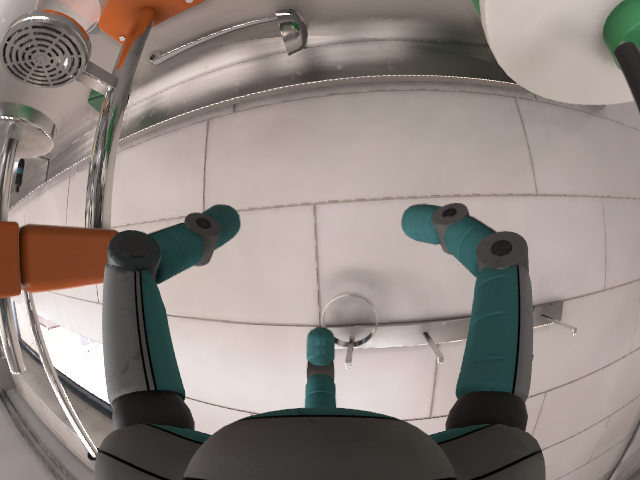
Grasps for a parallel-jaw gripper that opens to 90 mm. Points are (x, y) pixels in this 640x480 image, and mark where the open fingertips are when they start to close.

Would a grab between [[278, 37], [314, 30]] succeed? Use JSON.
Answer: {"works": true}

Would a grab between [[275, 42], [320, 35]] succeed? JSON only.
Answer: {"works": true}

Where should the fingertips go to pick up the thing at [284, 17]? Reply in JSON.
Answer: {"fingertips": [[278, 34], [312, 26]]}

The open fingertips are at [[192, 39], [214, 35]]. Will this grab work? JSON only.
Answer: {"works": false, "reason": "too_narrow"}

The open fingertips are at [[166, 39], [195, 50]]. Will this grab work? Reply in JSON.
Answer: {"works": true}

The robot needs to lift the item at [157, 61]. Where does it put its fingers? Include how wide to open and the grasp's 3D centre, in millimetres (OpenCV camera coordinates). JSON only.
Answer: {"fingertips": [[195, 28], [208, 45]], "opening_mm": 53, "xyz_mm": [-212, -365, 335]}

